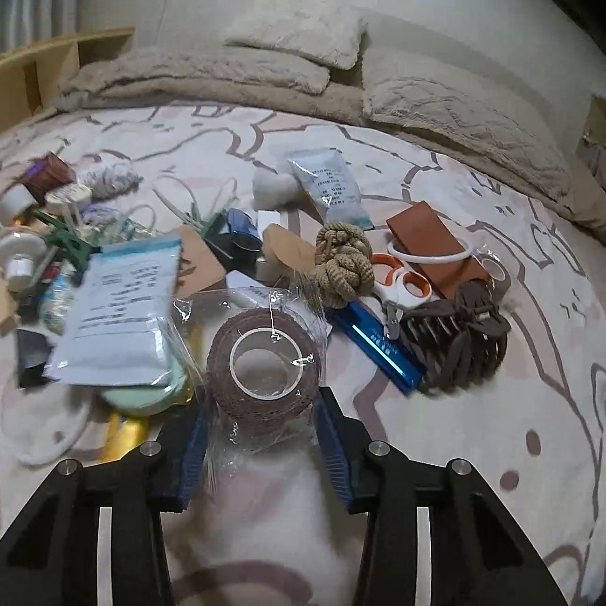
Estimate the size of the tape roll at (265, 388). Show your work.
Physical size ~ 4.6 cm
Edges: (232, 317), (292, 418)
Size in pixels = sqrt((292 - 232)**2 + (418 - 317)**2) = 117 px
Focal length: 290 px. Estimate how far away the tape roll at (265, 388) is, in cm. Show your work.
Distance = focal length * physical size / size in pixels = 290 * 4.6 / 117 = 11.4 cm
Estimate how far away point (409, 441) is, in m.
0.13
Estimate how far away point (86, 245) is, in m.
0.17
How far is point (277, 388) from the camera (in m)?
0.11
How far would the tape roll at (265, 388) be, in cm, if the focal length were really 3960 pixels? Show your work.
Distance = focal length * physical size / size in pixels = 3960 * 4.6 / 117 = 155.7 cm
